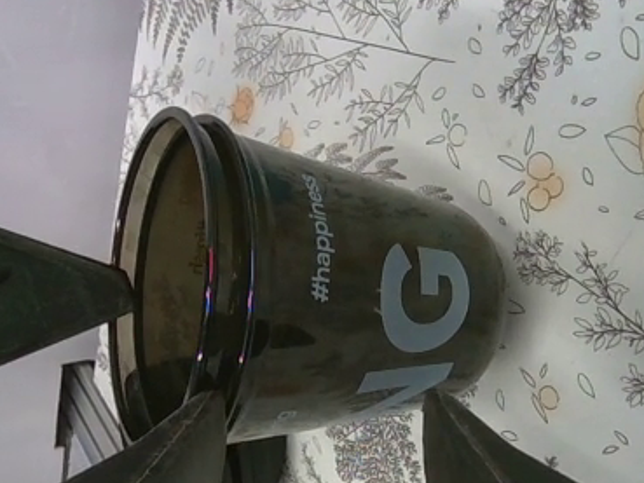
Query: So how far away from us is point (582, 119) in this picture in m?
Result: ~0.204 metres.
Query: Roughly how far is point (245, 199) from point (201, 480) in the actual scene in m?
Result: ~0.057 metres.
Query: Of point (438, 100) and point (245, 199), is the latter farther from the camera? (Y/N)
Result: N.
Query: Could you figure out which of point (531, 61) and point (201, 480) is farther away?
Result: Point (531, 61).
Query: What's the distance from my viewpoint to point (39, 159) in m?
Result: ~0.498 metres.
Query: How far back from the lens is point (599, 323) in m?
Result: ~0.197 metres.
